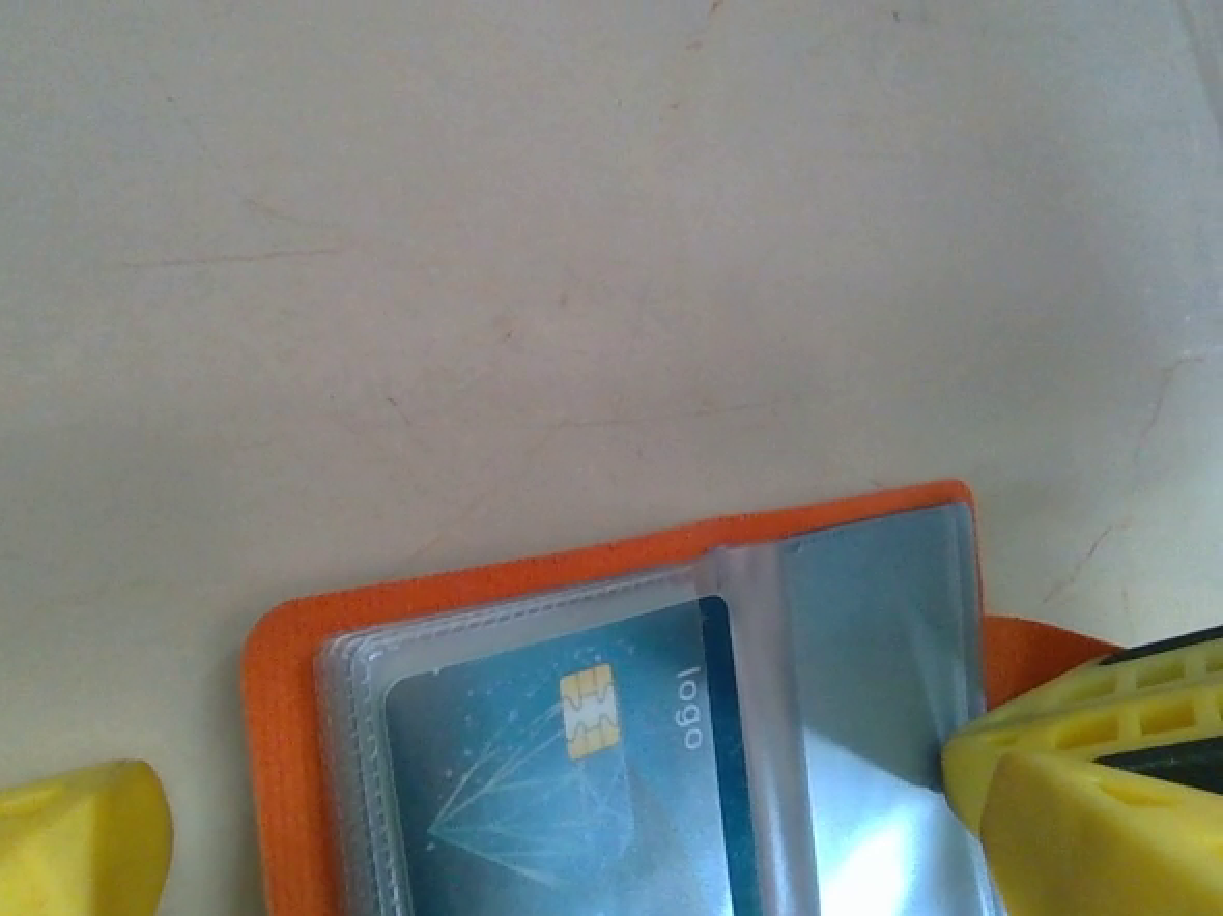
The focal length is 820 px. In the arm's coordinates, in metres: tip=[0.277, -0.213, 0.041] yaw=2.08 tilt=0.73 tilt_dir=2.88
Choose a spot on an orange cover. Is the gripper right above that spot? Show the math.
Orange cover: pixel (1027, 653)
Spot straight below the gripper: (521, 773)
Gap right in the picture ≈ 0.116 m
Gap up in the picture ≈ 0.005 m
Picture right, in the arm's axes = (cos(yaw), sin(yaw)) = (cos(2.08), sin(2.08)) = (-0.487, 0.873)
Picture up, in the arm's axes = (-sin(yaw), cos(yaw)) = (-0.873, -0.487)
Move = gap right × picture right + gap up × picture up = 0.116 × (-0.487, 0.873) + 0.005 × (-0.873, -0.487) = (-0.061, 0.099) m
Goal = tip + move = (0.277, -0.213) + (-0.061, 0.099) = (0.216, -0.114) m
Length of the move = √((-0.061)² + 0.099²) = 0.116 m
Lined up (within 0.02 m)? 0.116 ≥ 0.02, so no
